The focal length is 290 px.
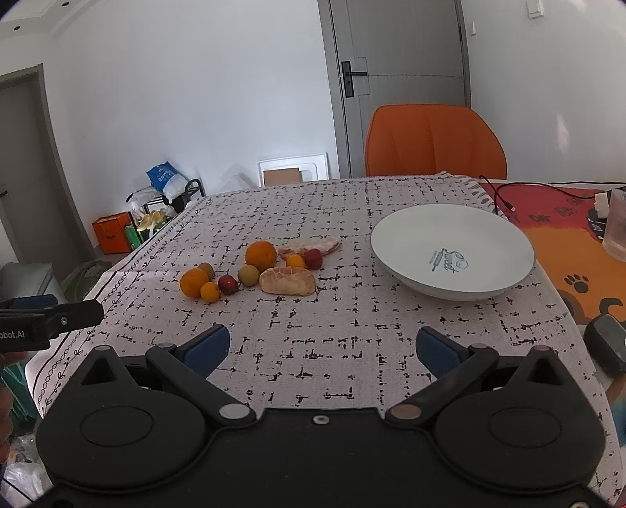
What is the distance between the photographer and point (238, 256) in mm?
421

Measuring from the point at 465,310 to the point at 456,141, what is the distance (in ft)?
2.45

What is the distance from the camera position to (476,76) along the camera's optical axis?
128.0 centimetres

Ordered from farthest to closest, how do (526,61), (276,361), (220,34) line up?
(220,34) → (526,61) → (276,361)

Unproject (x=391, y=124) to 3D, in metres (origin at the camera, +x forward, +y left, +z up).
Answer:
(0.799, -0.211, 0.405)

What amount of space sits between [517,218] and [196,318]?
524 mm

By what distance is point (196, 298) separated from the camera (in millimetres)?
350

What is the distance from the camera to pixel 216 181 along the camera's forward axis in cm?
194.7

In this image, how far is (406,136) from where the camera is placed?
2.664 ft

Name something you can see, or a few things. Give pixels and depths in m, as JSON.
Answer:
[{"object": "greenish-yellow round fruit", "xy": [249, 274], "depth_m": 0.350}, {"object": "dark red round fruit", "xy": [228, 284], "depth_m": 0.339}, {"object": "small orange citrus", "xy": [210, 291], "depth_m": 0.330}, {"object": "orange chair", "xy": [434, 141], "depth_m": 0.834}, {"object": "empty shallow white ceramic bowl", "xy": [395, 242], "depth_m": 0.363}]

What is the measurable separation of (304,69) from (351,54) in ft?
0.97

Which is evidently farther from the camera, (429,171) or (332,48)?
(332,48)

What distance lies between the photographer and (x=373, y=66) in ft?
4.73

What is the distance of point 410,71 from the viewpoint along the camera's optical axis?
4.684ft

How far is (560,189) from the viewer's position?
521 mm

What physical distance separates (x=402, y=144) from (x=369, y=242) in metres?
0.55

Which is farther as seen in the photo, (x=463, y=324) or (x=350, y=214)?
(x=350, y=214)

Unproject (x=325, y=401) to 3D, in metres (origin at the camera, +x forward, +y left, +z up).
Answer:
(0.210, -0.003, -0.113)
